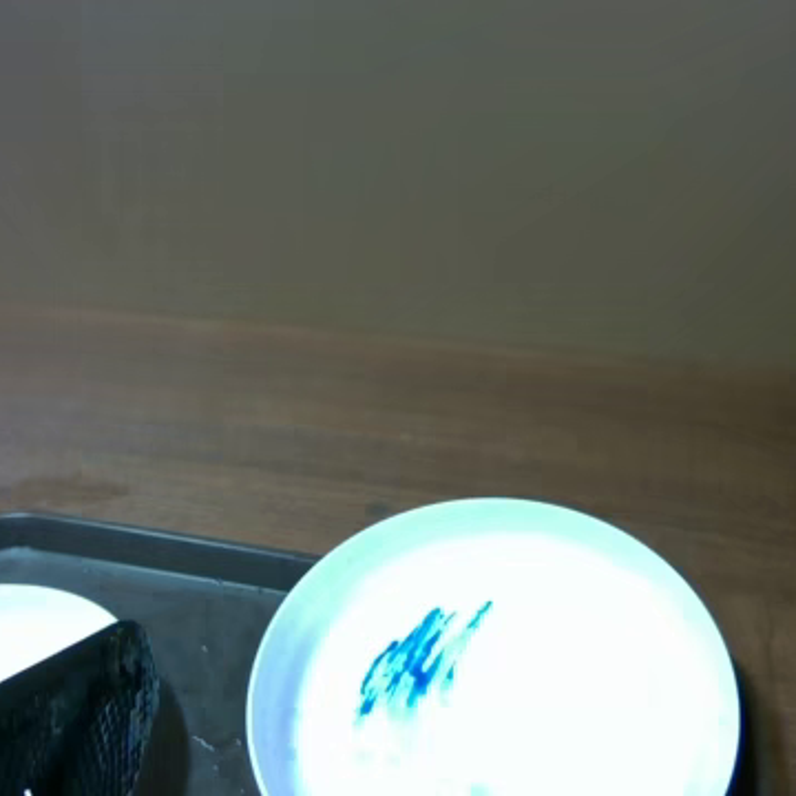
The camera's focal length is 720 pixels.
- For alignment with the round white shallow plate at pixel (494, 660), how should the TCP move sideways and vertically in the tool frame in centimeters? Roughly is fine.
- Left: 0 centimeters; down: 16 centimeters
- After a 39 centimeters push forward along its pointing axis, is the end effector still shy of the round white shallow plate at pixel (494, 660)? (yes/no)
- No
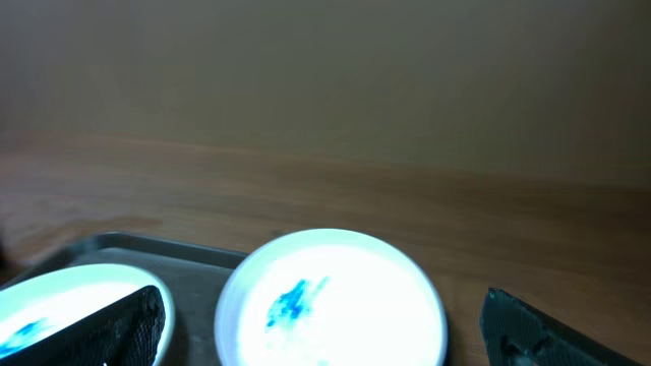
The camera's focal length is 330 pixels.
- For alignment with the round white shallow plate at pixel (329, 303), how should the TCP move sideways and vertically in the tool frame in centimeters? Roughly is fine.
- Right: 1 centimeter; down: 16 centimeters
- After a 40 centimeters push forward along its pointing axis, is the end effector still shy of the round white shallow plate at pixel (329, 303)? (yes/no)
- No
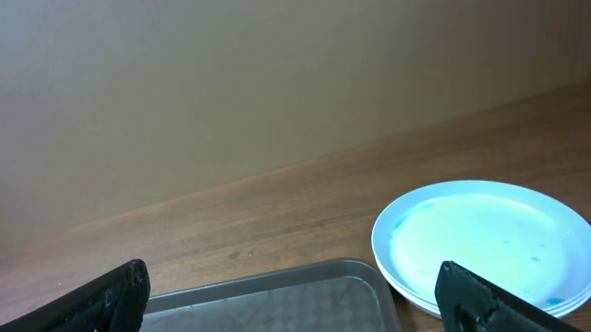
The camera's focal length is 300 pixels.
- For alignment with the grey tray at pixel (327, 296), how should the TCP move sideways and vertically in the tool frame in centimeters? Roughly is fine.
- Right: 3 centimeters; down: 18 centimeters
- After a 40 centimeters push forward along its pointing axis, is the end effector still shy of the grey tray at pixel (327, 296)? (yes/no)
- No
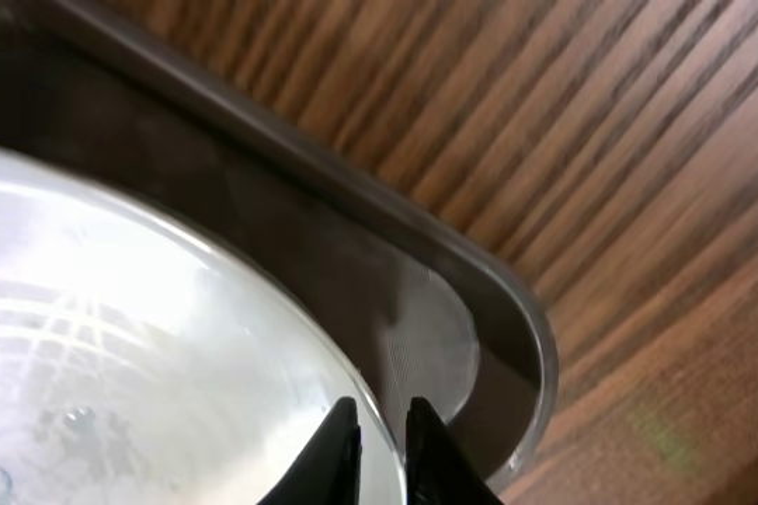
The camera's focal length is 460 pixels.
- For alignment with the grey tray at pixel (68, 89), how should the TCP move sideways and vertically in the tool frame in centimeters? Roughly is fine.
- Left: 6 centimeters; up: 6 centimeters
